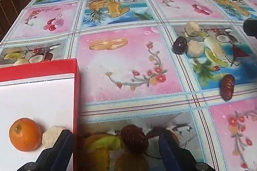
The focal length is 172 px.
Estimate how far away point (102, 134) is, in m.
0.158
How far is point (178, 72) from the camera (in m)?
0.194
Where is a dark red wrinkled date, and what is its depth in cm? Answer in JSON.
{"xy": [133, 138], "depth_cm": 14.3}
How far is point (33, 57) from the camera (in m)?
0.242
